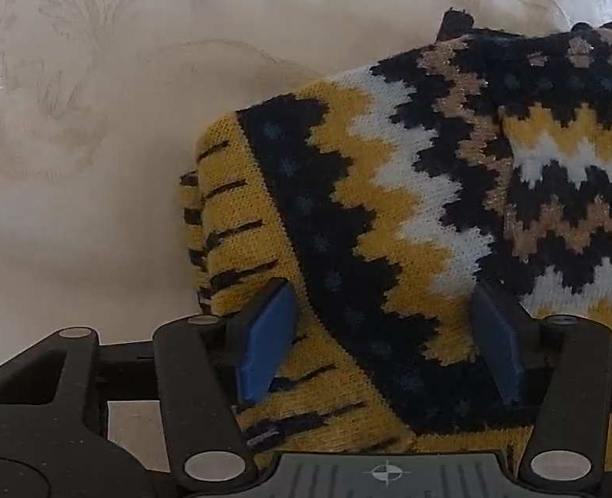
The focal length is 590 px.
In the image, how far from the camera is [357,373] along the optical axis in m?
0.146

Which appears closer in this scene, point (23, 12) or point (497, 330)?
point (497, 330)

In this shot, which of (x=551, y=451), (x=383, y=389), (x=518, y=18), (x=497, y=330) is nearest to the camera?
(x=551, y=451)

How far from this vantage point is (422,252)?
0.509ft

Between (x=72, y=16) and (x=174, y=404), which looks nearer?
(x=174, y=404)

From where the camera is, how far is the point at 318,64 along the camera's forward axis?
8.53 inches

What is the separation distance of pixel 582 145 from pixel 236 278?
0.115 metres

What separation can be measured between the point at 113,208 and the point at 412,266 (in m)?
0.099

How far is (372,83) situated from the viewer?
0.568 ft

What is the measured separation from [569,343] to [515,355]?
12 mm

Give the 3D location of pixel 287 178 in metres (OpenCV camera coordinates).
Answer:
(-0.005, -0.019, 0.161)

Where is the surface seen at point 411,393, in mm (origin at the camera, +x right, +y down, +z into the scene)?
(26, 37, 144)

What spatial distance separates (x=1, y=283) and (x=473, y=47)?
0.175 m

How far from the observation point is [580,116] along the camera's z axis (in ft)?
0.568

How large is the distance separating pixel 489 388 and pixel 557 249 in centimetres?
4.6

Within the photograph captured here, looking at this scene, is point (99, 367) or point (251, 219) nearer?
point (99, 367)

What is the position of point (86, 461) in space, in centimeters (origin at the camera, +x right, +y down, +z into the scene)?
(-2.8, 2.7, 6.6)

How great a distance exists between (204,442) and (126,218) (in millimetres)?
127

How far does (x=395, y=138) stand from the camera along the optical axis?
0.167m

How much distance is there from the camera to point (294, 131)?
166 millimetres

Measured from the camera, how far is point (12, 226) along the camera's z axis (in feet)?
0.587

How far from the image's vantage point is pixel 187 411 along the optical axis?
0.257ft

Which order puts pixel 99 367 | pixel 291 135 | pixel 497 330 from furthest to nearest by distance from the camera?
pixel 291 135, pixel 497 330, pixel 99 367
